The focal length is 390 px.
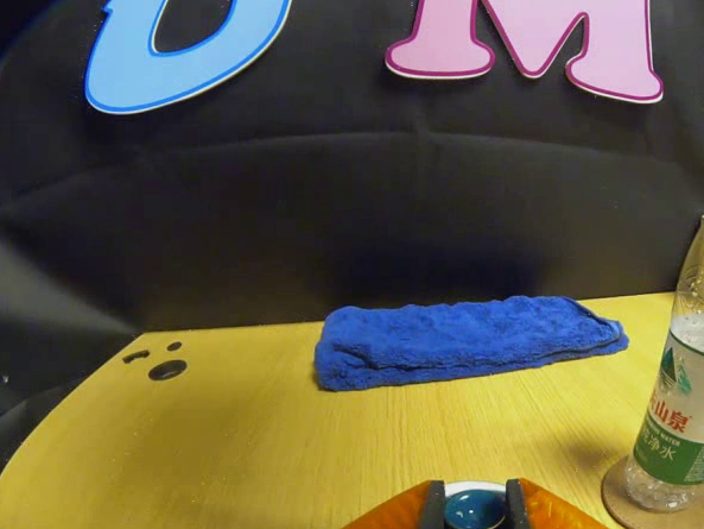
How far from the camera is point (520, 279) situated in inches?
18.76

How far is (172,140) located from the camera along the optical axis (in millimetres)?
408

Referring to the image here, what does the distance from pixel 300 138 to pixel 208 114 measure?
12.2 centimetres

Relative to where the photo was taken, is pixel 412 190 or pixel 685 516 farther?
pixel 412 190

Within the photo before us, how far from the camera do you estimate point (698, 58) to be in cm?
30.0

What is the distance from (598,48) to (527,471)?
51.8 centimetres

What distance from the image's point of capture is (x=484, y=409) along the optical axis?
0.286 m

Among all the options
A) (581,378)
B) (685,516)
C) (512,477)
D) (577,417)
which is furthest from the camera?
(581,378)

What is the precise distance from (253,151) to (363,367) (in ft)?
0.962

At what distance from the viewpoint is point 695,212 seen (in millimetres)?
403

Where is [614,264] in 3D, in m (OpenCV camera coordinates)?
(0.366, -0.010, 0.455)

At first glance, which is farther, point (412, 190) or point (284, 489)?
point (412, 190)

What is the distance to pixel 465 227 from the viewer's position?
44.9cm

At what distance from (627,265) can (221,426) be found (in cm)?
56.5

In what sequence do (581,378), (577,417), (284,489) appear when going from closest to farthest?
(284,489)
(577,417)
(581,378)

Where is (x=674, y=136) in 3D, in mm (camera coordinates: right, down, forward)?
(408, -225, 359)

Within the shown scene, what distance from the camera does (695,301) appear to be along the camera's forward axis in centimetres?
11.6

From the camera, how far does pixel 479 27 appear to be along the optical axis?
34.3 cm

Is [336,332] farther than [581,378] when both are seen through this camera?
Yes

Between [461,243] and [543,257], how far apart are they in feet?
0.376

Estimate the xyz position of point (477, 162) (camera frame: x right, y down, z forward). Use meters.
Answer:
(0.135, -0.136, 0.412)

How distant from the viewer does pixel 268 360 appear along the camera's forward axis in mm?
434

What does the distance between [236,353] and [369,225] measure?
243 millimetres
